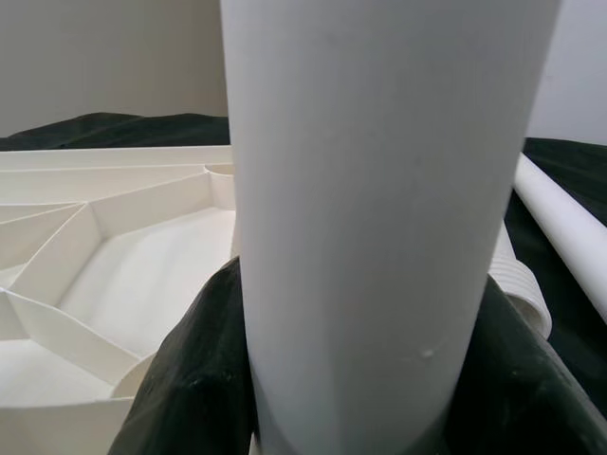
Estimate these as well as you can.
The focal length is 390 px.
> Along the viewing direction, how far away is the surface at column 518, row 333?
Maybe 60 millimeters.
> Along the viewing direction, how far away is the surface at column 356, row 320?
Maybe 53 millimeters.
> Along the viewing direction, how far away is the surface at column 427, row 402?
Maybe 59 millimeters.
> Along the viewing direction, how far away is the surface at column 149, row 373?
Maybe 61 millimeters.
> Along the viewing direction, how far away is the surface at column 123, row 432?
Maybe 56 millimeters.
